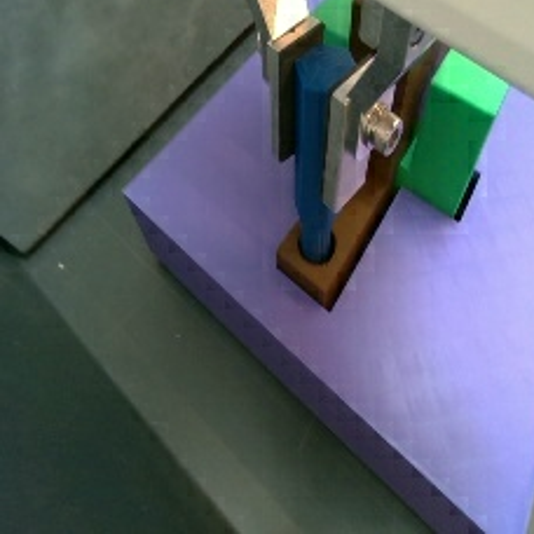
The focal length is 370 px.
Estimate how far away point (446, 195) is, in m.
0.195
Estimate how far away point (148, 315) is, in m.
0.242
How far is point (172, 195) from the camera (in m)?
0.214
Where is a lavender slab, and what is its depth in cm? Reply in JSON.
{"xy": [441, 359], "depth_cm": 16.7}
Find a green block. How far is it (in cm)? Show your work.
Pixel: (462, 104)
Edges: (421, 120), (481, 145)
Size in pixels = sqrt((481 - 421)**2 + (145 - 120)**2) = 65 px
Actual size ~ 2.9 cm
Depth = focal length * actual size / size in pixels = 370 * 2.9 / 65 = 16.5 cm
